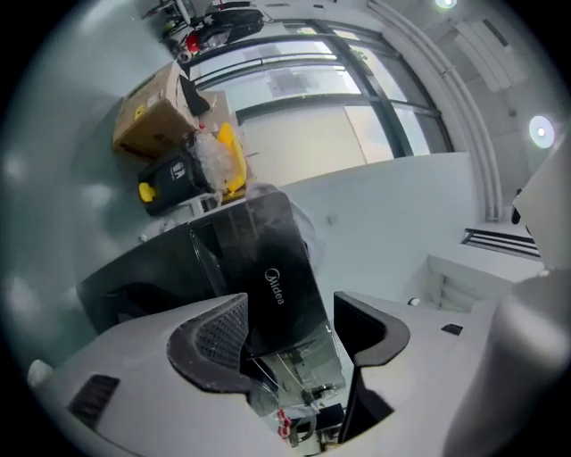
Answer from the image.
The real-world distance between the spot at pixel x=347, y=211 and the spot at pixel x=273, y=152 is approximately 0.939 m.
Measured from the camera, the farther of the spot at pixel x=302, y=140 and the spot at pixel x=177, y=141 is the spot at pixel x=302, y=140.
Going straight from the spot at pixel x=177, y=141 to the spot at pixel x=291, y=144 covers 1.049 m.
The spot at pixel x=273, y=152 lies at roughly 1.299 m from the camera.
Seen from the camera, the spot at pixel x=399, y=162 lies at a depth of 1.067 m.
